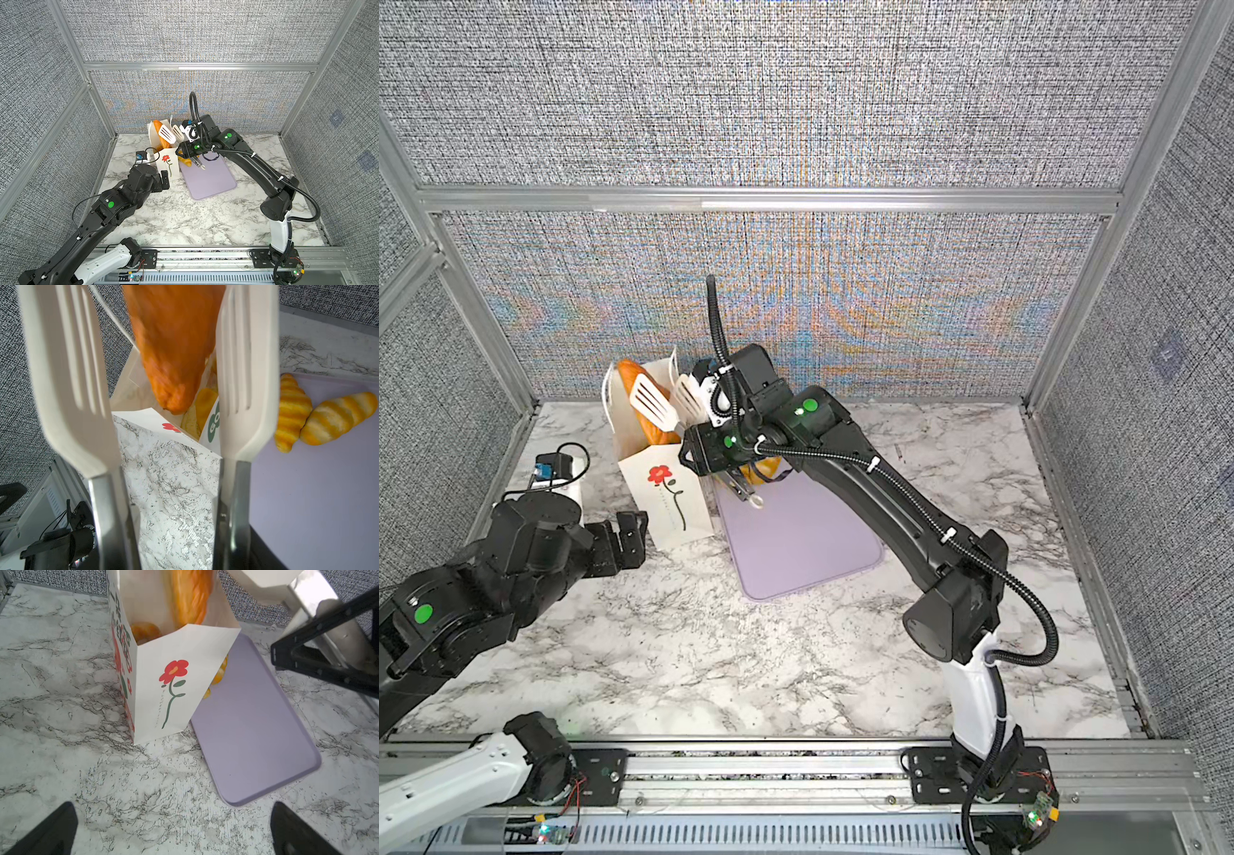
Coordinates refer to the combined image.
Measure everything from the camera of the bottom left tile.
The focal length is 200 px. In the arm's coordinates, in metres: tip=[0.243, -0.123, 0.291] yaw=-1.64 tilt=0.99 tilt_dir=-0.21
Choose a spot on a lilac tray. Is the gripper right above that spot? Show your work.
Lilac tray: pixel (257, 732)
Where the gripper would land: (135, 817)
Error right in the picture ≈ 0.264 m
Error up in the picture ≈ 0.158 m
Picture right, in the arm's axes = (cos(yaw), sin(yaw)) = (cos(-1.64), sin(-1.64)) = (-0.069, -0.998)
Picture up, in the arm's axes = (-sin(yaw), cos(yaw)) = (0.998, -0.069)
Move = error right * picture right + error up * picture up = 0.264 * (-0.069, -0.998) + 0.158 * (0.998, -0.069) = (0.139, -0.274) m
Target = tip + move = (0.243, -0.123) + (0.139, -0.274) = (0.382, -0.397) m
Length of the move = sqrt(0.139^2 + (-0.274)^2) = 0.307 m
Lined up (within 0.02 m)? 0.307 >= 0.02, so no
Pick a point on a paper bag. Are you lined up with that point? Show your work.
Paper bag: pixel (174, 689)
Where the gripper would land: (135, 817)
Error right in the picture ≈ 0.032 m
Error up in the picture ≈ 0.141 m
Picture right, in the arm's axes = (cos(yaw), sin(yaw)) = (cos(-1.64), sin(-1.64)) = (-0.069, -0.998)
Picture up, in the arm's axes = (-sin(yaw), cos(yaw)) = (0.998, -0.069)
Move = error right * picture right + error up * picture up = 0.032 * (-0.069, -0.998) + 0.141 * (0.998, -0.069) = (0.139, -0.042) m
Target = tip + move = (0.243, -0.123) + (0.139, -0.042) = (0.382, -0.165) m
Length of the move = sqrt(0.139^2 + (-0.042)^2) = 0.145 m
Lined up (within 0.02 m)? 0.145 >= 0.02, so no
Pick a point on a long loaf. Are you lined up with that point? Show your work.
Long loaf: pixel (189, 579)
Where the gripper would land: (135, 817)
Error right in the picture ≈ 0.018 m
Error up in the picture ≈ 0.167 m
Picture right, in the arm's axes = (cos(yaw), sin(yaw)) = (cos(-1.64), sin(-1.64)) = (-0.069, -0.998)
Picture up, in the arm's axes = (-sin(yaw), cos(yaw)) = (0.998, -0.069)
Move = error right * picture right + error up * picture up = 0.018 * (-0.069, -0.998) + 0.167 * (0.998, -0.069) = (0.165, -0.029) m
Target = tip + move = (0.243, -0.123) + (0.165, -0.029) = (0.408, -0.152) m
Length of the move = sqrt(0.165^2 + (-0.029)^2) = 0.168 m
Lined up (within 0.02 m)? 0.168 >= 0.02, so no
